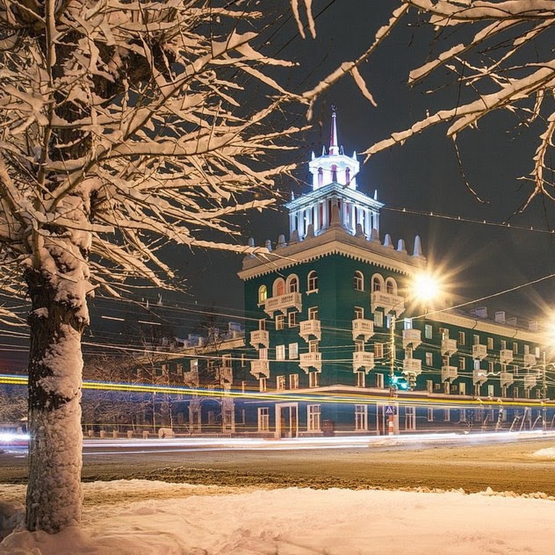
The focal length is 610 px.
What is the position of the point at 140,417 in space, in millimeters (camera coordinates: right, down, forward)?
(-11841, 12054, 52938)

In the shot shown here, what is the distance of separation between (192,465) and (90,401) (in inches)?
1230

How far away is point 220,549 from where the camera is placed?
19.1 ft

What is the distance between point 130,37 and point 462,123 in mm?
3773

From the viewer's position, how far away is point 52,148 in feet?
21.9

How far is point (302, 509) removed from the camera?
8078mm

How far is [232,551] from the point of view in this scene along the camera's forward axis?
5.71 meters

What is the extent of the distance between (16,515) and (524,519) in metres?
5.58

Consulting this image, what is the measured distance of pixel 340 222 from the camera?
145 feet

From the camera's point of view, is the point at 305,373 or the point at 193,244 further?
the point at 305,373

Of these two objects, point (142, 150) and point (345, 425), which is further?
point (345, 425)

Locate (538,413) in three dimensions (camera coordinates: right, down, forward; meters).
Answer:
(29.54, 15.38, 69.38)

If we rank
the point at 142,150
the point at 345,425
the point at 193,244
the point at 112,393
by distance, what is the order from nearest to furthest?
the point at 142,150
the point at 193,244
the point at 345,425
the point at 112,393

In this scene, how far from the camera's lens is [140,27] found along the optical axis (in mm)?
6008

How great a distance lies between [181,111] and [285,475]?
1150 centimetres

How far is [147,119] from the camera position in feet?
17.8

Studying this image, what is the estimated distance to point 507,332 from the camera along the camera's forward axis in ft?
213

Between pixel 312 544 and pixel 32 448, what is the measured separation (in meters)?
2.92

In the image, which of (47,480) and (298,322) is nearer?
(47,480)

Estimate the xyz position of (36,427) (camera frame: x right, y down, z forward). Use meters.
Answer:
(-2.42, 1.50, 6.14)

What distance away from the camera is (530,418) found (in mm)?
67000

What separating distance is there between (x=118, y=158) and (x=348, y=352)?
3604 cm

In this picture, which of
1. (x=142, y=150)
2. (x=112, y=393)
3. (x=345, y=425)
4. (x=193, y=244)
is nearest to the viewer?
(x=142, y=150)
